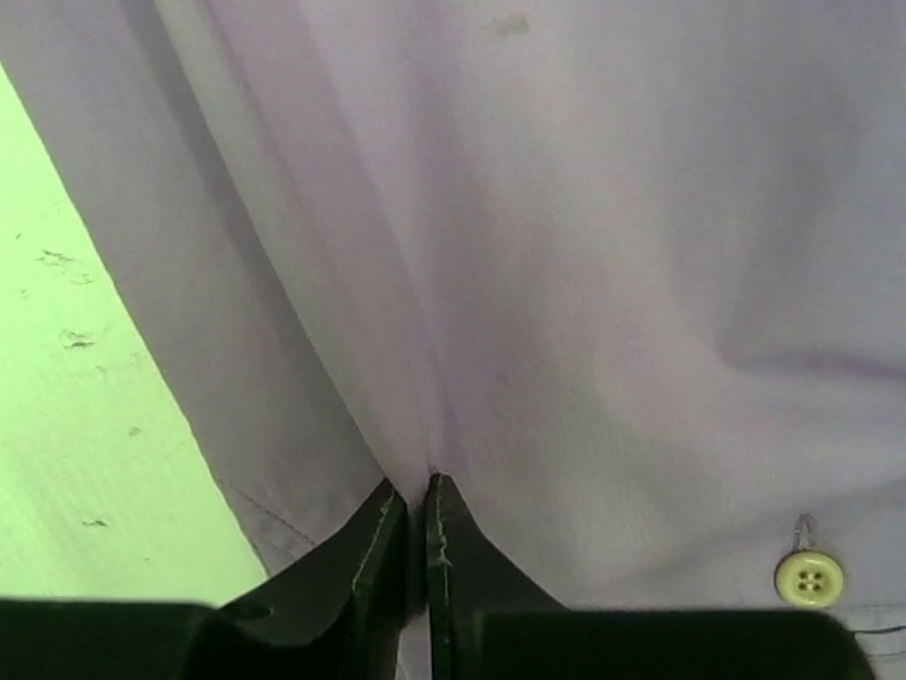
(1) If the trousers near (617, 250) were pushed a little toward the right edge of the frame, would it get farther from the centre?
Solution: yes
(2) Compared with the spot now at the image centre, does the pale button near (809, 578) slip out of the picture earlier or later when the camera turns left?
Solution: earlier
